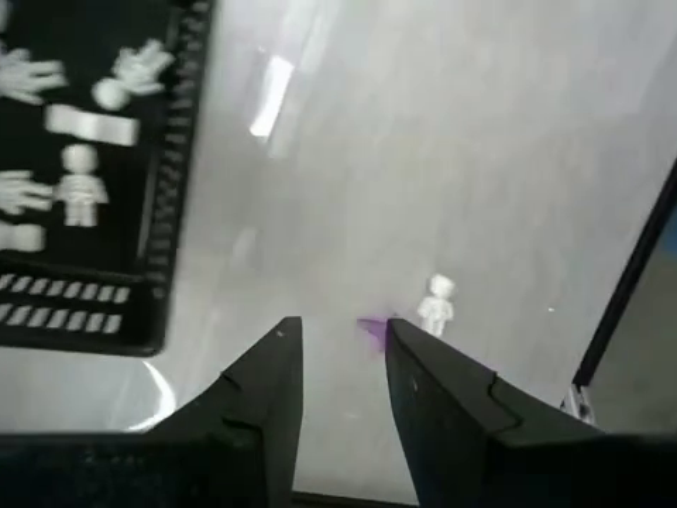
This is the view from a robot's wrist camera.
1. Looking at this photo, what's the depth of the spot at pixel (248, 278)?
23.8 cm
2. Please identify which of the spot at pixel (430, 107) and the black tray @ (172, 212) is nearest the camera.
the black tray @ (172, 212)
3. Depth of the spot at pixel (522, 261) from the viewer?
29.0 cm
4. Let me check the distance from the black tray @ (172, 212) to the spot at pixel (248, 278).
7.6 cm
